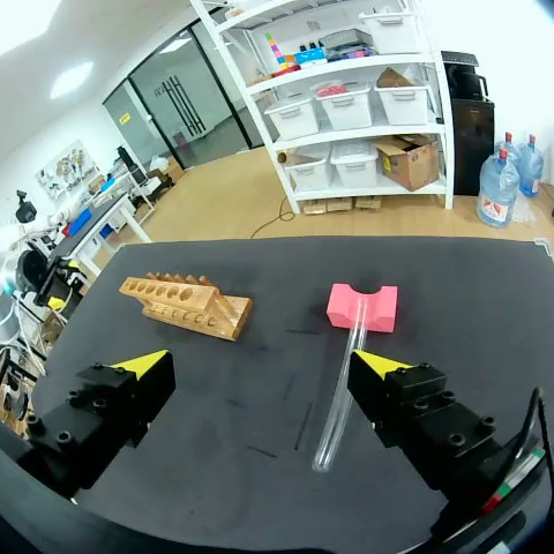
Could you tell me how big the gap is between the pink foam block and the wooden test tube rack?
12.3 cm
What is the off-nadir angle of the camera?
45°
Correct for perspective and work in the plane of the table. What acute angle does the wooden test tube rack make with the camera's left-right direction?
18°
